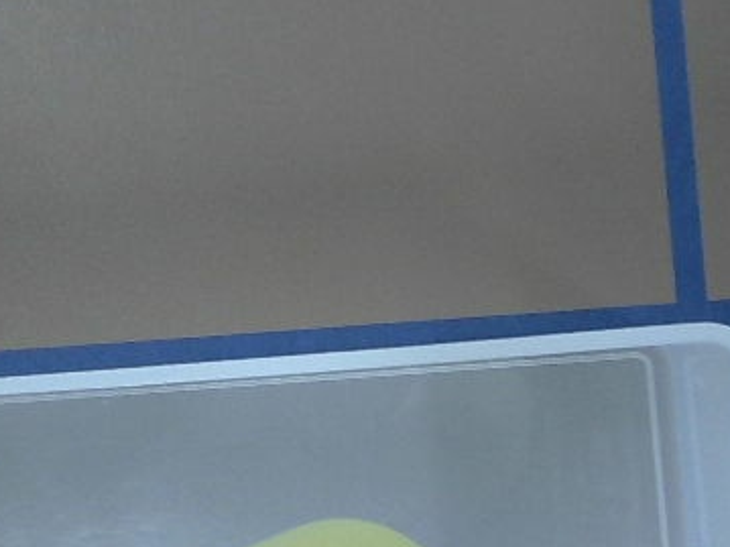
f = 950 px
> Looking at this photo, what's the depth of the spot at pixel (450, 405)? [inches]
12.5 inches
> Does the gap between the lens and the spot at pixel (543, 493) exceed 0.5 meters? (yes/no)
No
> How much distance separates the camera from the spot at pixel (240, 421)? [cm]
33.1 centimeters
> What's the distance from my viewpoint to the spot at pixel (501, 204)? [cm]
31.5 centimeters
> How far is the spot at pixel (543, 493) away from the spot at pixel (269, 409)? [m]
0.098 meters
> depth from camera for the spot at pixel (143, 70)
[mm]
337 millimeters
